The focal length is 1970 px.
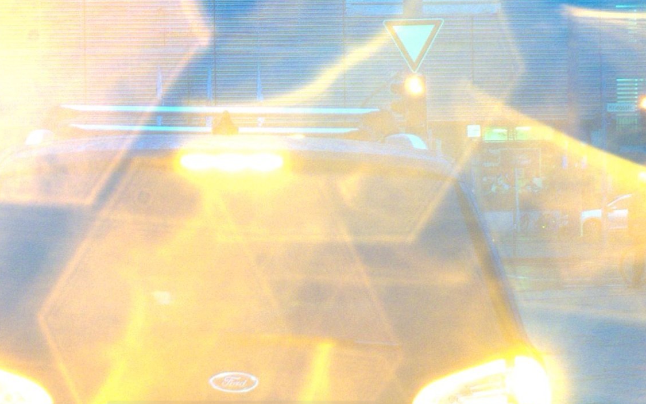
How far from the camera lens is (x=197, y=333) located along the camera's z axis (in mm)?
4736

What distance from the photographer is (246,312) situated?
15.4 feet

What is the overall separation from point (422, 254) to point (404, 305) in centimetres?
14

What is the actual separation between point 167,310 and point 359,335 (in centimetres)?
46

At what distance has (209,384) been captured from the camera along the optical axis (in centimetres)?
470

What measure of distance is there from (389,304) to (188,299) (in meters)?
0.48

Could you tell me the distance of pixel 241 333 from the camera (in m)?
4.74

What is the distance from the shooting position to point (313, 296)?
4685 millimetres

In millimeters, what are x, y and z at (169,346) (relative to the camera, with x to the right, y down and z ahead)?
(-370, 345, 4711)

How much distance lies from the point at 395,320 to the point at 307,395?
28 centimetres

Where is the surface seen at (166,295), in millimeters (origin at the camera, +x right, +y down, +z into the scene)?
(-376, 222, 4714)

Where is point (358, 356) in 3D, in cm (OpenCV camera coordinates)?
(9, 37, 470)

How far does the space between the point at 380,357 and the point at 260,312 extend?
309 mm

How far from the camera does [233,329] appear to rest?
472 cm

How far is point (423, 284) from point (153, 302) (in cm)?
65

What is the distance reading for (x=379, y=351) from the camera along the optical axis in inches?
186

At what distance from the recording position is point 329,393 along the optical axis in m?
4.72

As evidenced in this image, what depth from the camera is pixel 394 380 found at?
15.5 feet
